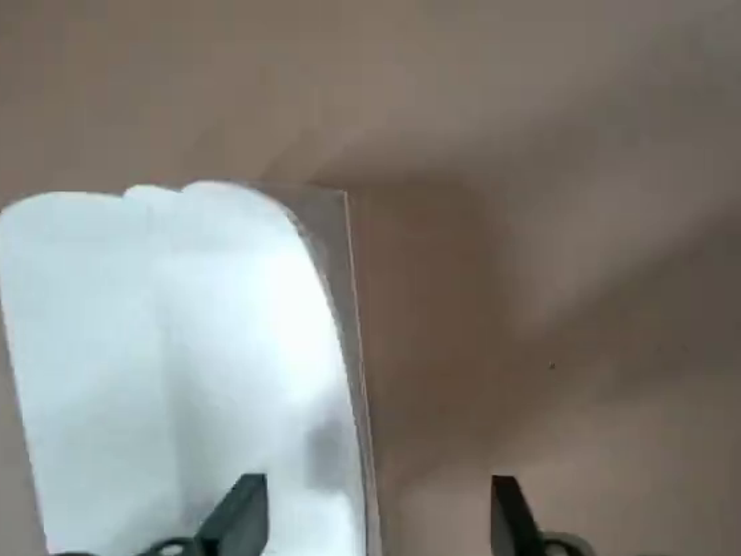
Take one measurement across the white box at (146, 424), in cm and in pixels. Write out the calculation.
Actual size ≈ 10.7 cm
Edges: (27, 443), (351, 392)
Size in the image = √((351 - 27)² + (443 - 392)²) = 328 px
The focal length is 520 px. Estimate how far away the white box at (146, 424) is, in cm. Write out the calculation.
Distance from the camera = focal length × actual size / size in the image = 520 × 10.7 / 328 = 17.0 cm
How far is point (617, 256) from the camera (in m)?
0.210
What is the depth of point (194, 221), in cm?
14.4
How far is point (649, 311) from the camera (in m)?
0.211
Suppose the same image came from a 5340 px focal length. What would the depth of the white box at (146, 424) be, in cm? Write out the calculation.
Distance from the camera = focal length × actual size / size in the image = 5340 × 10.7 / 328 = 174.2 cm
